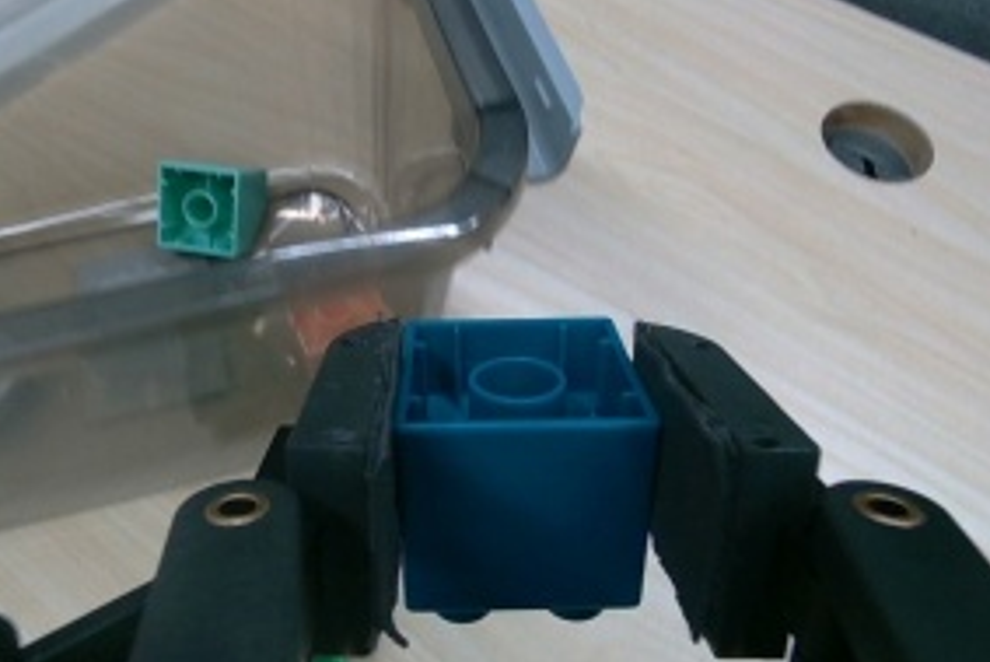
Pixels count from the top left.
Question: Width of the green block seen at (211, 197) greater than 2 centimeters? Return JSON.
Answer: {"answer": true}

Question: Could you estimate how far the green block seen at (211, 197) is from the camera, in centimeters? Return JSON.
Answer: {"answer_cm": 28.4}

